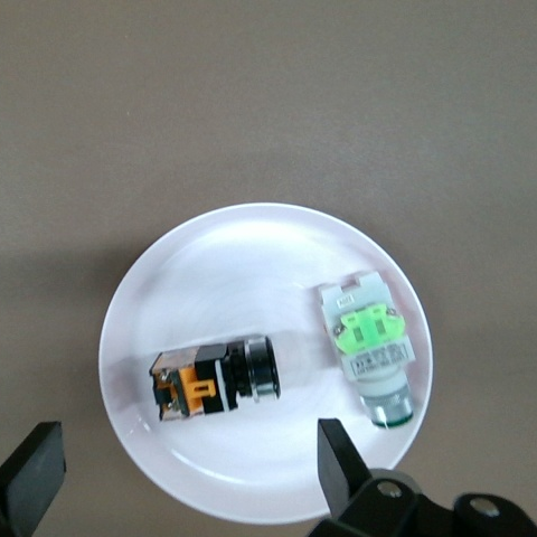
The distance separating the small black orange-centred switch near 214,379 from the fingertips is 6.1 centimetres.
